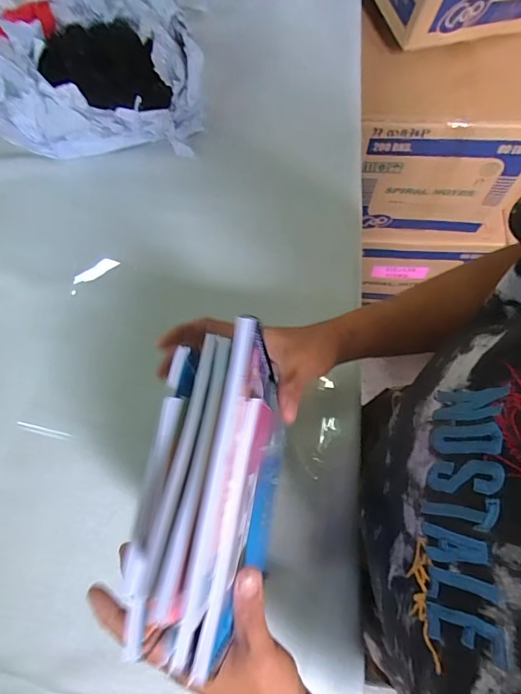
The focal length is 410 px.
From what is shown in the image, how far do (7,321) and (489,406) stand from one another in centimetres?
57.0

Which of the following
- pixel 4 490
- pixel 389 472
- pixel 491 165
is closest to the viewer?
pixel 389 472

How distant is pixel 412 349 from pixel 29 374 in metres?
0.46

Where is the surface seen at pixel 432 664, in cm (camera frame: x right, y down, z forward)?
(8.7, 16.1, 20.5)

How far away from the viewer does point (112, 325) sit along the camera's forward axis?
546 millimetres

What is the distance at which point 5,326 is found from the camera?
1.796 feet

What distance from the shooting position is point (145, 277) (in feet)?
1.86

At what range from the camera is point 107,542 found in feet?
1.43

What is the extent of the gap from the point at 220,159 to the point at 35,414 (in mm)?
446

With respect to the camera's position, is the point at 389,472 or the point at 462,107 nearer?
the point at 389,472

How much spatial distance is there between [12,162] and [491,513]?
0.74 meters

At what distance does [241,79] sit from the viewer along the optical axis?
0.67 m

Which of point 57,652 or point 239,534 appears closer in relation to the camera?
point 239,534

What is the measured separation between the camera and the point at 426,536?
229 mm

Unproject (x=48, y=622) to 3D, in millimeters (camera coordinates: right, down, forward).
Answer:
(-218, 284, 410)

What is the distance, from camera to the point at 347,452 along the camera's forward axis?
18.35 inches

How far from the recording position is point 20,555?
1.440 ft

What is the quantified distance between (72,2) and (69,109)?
0.754ft

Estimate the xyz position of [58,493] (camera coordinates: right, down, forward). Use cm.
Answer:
(-23.2, 16.9, 46.4)

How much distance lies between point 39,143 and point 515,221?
648 mm

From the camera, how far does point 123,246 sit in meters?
0.59

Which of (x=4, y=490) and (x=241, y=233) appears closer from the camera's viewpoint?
(x=4, y=490)

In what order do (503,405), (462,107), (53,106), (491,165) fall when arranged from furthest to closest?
(462,107) > (491,165) > (53,106) > (503,405)
